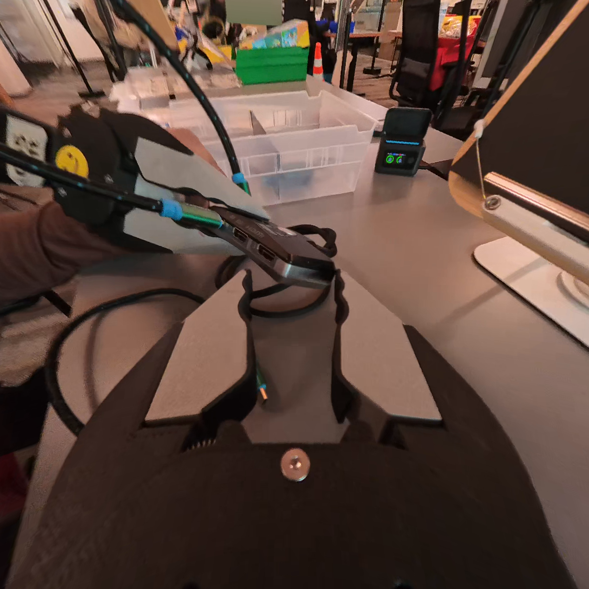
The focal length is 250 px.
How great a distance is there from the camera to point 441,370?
7.5 centimetres

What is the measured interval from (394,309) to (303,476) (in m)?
0.23

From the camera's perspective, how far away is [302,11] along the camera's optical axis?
212.1 cm

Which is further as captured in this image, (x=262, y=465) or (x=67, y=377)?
(x=67, y=377)

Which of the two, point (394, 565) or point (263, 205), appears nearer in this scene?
point (394, 565)

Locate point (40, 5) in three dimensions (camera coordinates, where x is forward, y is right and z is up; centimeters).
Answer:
(387.4, -398.0, 452.4)

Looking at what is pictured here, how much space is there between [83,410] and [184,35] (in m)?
1.91

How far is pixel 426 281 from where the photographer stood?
287 millimetres

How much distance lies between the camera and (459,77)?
1351 millimetres

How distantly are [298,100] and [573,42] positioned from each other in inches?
15.05

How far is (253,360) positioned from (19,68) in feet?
22.07

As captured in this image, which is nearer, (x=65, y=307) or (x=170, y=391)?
(x=170, y=391)

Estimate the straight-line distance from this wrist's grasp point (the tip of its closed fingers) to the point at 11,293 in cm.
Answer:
32.9

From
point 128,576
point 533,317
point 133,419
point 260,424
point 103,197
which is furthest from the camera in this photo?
point 533,317

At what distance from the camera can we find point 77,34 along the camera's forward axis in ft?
13.56

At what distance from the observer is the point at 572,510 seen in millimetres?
157

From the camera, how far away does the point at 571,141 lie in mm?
190

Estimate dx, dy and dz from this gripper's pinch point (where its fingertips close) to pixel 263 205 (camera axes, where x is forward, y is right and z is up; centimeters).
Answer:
(23.9, -4.8, 12.8)

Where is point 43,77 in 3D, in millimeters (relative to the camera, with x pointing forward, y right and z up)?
(4444, -4515, 3903)

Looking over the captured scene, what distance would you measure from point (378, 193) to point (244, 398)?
1.417 ft

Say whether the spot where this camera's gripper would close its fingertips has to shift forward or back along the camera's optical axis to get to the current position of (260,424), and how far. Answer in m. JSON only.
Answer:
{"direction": "forward", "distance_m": 0.036}

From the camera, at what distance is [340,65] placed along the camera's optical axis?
131.38 inches

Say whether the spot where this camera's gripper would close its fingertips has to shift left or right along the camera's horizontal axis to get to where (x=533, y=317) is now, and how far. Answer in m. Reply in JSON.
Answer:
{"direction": "right", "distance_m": 0.246}

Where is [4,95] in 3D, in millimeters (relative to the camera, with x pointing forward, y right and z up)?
(3361, -3945, 2710)

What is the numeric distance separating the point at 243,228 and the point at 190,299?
0.15m

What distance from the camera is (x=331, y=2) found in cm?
346.9

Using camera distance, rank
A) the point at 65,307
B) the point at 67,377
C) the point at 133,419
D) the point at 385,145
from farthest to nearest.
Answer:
the point at 65,307 → the point at 385,145 → the point at 67,377 → the point at 133,419
